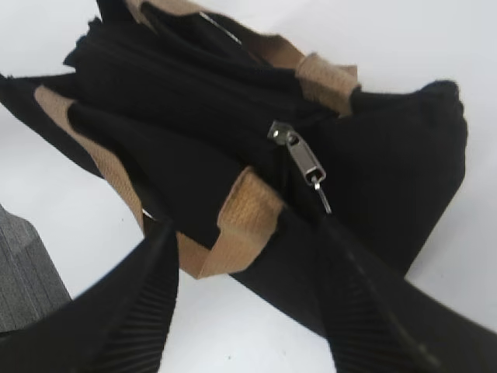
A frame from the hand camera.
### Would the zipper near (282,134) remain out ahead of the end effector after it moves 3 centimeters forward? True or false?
True.

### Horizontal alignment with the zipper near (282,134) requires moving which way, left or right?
Should be right.

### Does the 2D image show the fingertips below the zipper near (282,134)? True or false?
True.

